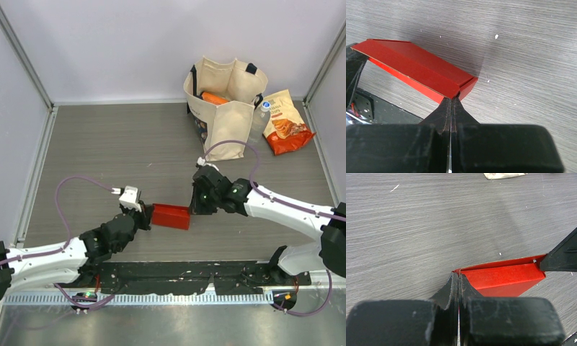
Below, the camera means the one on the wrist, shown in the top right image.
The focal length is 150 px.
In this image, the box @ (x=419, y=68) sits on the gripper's left.
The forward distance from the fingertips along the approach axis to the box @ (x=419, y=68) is 29mm.
